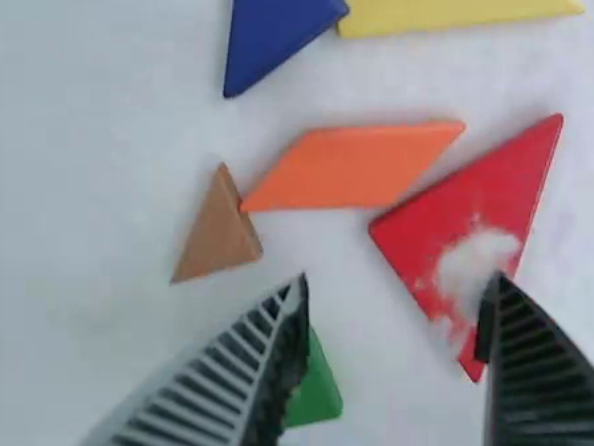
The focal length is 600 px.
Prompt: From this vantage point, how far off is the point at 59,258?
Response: 22.3 centimetres.

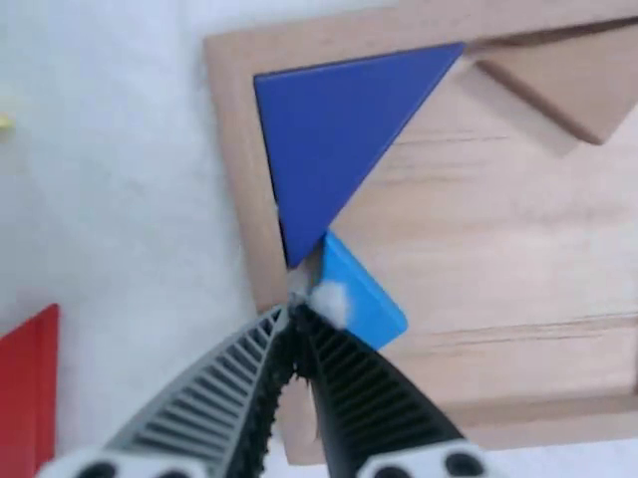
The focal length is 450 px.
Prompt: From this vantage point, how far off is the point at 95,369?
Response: 13.9 centimetres.

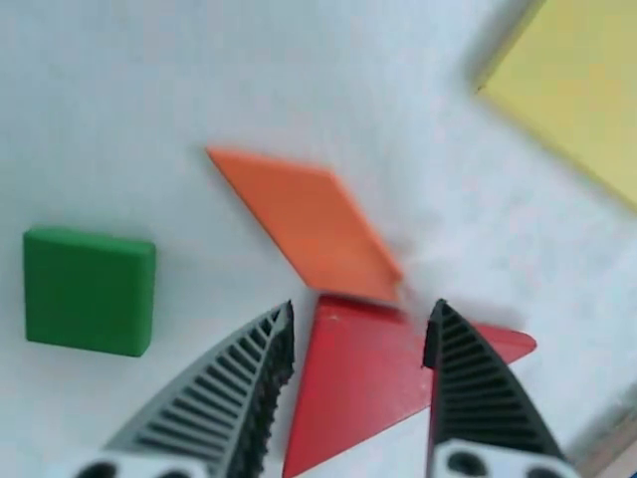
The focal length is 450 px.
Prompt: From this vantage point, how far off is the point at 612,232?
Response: 13.7 centimetres.

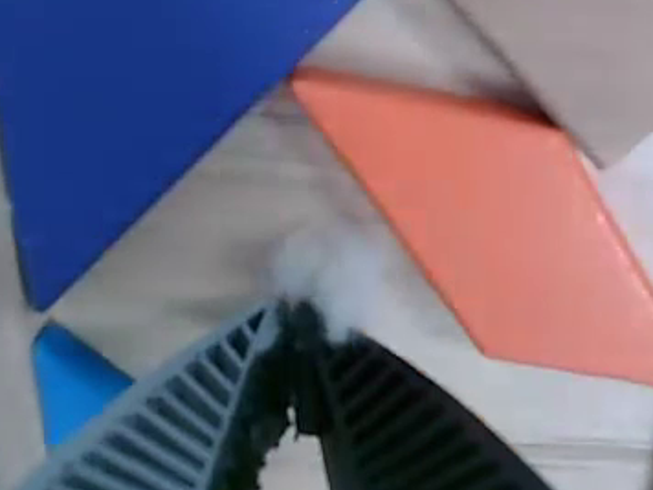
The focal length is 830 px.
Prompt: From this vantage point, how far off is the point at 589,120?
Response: 10.5 centimetres.

